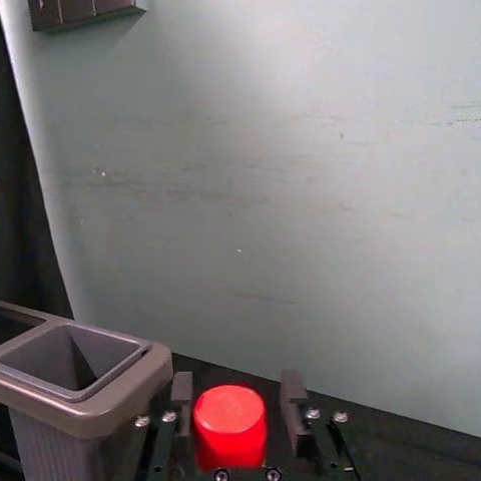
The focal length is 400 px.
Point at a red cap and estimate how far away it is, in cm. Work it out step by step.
Pixel: (230, 426)
Edges: (193, 429), (266, 424)
Size in pixels = sqrt((266 - 193)**2 + (429 - 424)**2) = 73 px
Actual size ~ 2.6 cm
Depth = focal length * actual size / size in pixels = 400 * 2.6 / 73 = 14.2 cm
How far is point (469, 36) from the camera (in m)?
0.51
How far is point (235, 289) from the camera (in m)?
0.79
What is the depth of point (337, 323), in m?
0.70
